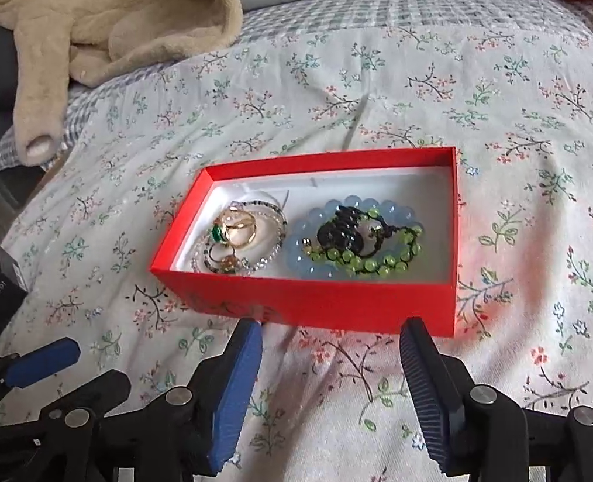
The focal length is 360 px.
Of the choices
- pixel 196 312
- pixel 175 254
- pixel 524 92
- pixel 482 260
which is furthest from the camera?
pixel 524 92

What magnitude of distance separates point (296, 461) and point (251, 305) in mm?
94

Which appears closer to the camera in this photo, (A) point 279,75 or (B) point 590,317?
(B) point 590,317

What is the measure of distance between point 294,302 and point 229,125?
1.026 ft

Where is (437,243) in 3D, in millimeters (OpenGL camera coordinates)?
(70, -1, -168)

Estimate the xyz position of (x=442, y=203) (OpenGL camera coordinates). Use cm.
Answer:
(7.9, 2.0, -18.2)

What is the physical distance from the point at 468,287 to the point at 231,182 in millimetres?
179

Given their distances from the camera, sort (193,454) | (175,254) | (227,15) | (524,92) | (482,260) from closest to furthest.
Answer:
(193,454) → (482,260) → (175,254) → (524,92) → (227,15)

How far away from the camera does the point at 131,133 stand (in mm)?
541

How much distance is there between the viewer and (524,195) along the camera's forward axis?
0.712 ft

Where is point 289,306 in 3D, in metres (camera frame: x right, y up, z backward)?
(-0.004, -0.036, -0.196)

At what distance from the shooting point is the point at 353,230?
18.5 cm

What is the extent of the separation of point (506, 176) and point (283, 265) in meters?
0.176

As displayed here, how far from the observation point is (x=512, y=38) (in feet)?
1.040

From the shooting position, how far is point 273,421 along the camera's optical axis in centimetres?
18.6

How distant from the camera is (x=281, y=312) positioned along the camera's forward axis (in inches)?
8.15

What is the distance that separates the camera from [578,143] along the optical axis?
0.226 m

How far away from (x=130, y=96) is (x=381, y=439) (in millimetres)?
643

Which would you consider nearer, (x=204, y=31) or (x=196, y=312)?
(x=196, y=312)

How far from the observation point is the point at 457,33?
34.7cm

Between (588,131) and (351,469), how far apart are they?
13.60 inches

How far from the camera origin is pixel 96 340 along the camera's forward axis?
0.844ft

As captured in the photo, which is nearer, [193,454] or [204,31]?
[193,454]
